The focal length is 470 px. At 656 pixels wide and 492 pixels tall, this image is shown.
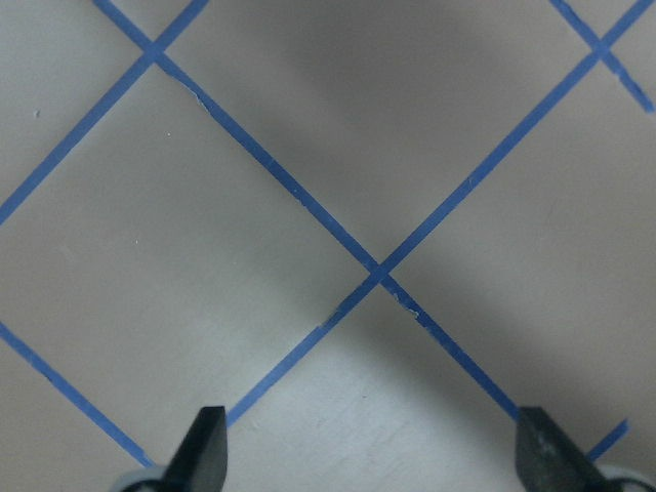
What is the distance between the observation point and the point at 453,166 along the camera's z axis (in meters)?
0.376

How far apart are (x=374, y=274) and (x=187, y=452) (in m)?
0.274

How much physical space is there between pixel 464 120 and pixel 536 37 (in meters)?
0.084

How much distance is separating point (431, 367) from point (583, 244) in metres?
0.160

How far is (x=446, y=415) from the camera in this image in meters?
0.395

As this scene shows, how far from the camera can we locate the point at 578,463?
112 millimetres

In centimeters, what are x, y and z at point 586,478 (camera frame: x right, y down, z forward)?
(5.9, 5.4, 10.9)

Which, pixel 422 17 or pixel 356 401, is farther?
pixel 356 401

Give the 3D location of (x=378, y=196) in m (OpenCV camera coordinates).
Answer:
(0.037, -0.039, 0.376)

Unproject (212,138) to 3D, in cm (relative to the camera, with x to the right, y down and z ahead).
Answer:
(-9.3, -8.2, 36.7)

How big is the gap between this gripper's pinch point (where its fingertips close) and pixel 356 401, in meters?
0.242

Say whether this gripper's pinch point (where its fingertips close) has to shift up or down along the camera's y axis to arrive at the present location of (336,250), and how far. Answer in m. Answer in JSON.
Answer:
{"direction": "up", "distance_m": 0.054}

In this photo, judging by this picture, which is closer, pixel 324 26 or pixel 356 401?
pixel 324 26

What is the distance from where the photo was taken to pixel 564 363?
1.296ft

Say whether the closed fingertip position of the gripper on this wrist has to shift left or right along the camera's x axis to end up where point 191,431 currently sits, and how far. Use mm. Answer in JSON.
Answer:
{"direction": "left", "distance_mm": 50}

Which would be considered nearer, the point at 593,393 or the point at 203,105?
the point at 203,105

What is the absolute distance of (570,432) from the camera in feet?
1.316

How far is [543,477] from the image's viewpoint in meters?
0.125

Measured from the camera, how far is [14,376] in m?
0.379

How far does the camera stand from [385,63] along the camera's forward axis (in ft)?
1.202

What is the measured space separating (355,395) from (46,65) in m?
0.352

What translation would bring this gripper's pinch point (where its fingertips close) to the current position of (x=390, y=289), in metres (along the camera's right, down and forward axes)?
(0.035, -0.023, 0.223)

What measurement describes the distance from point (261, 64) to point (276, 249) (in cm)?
14.3

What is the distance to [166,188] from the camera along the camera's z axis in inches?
14.53

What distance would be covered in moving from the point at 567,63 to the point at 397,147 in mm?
149
